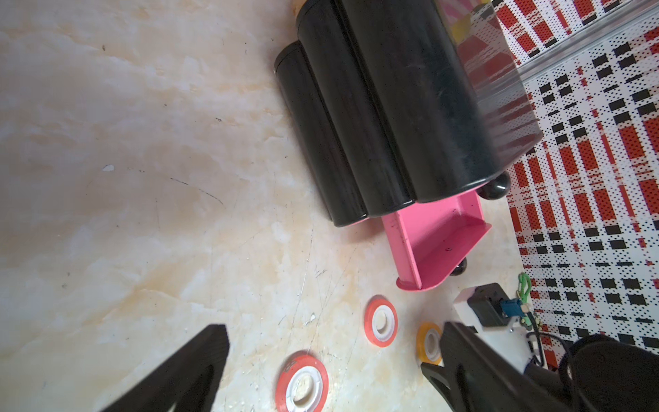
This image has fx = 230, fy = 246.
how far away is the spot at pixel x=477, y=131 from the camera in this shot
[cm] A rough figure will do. That's 15 cm.
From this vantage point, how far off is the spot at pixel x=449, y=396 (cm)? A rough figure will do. 28 cm, roughly.
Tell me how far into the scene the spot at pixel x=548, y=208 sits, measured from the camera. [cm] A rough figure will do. I'd estimate 61 cm.
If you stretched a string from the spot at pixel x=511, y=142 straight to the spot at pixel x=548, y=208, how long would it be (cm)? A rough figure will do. It's about 62 cm.
